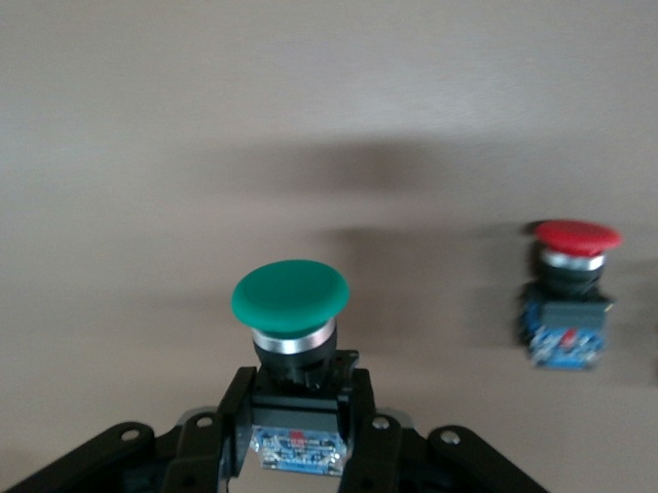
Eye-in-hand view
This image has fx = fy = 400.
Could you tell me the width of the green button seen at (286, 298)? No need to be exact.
0.04 meters
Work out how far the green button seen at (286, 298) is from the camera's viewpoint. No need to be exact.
0.13 meters
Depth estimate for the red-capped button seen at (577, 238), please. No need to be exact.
0.20 meters
